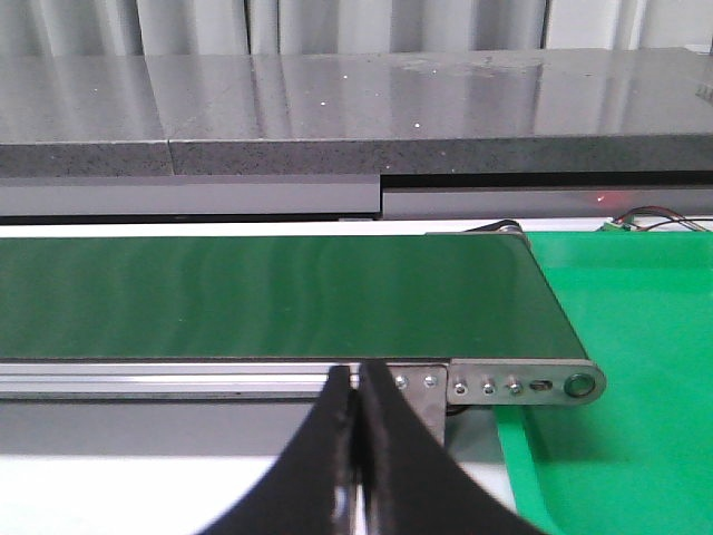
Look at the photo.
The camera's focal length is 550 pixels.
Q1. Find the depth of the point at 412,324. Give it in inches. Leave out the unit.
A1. 12.6

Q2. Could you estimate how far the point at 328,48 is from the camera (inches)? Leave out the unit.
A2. 43.1

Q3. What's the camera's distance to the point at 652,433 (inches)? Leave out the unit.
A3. 13.0

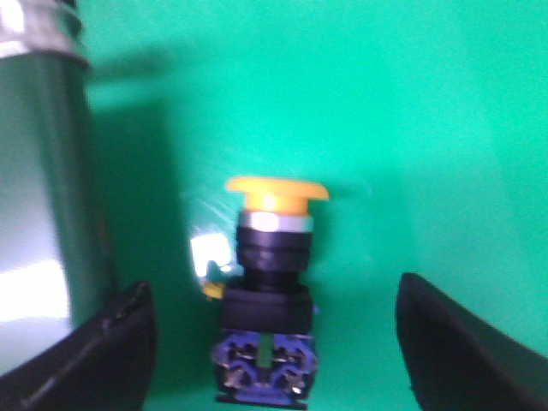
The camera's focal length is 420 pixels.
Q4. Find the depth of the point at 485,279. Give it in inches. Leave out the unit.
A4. 7.0

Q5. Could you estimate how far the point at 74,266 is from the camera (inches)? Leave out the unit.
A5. 4.5

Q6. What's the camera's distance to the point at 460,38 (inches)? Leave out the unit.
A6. 7.4

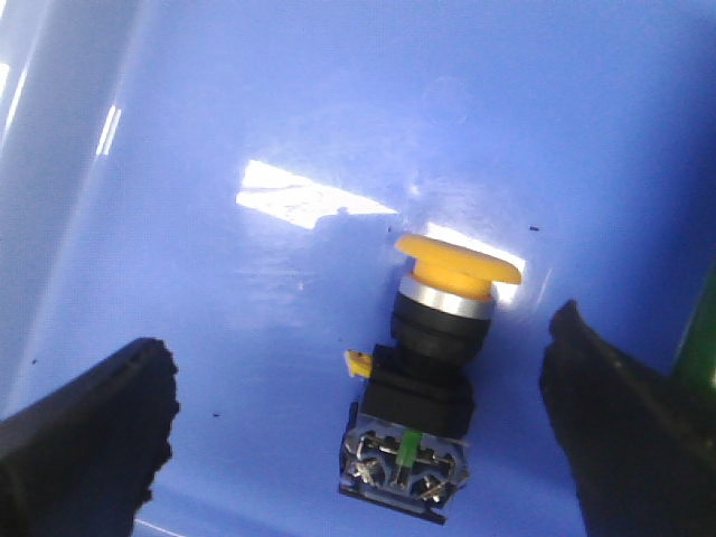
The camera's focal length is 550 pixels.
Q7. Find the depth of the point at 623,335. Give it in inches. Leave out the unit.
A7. 7.2

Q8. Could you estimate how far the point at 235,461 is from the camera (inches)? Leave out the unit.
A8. 7.5

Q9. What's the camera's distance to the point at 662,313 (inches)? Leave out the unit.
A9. 7.2

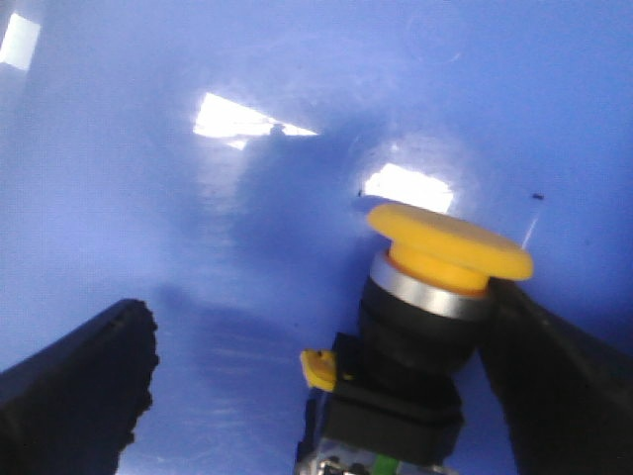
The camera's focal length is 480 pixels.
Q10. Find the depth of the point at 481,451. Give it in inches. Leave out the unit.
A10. 5.5

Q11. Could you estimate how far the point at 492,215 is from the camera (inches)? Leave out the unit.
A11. 5.2

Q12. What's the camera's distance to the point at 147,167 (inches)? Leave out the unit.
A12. 5.2

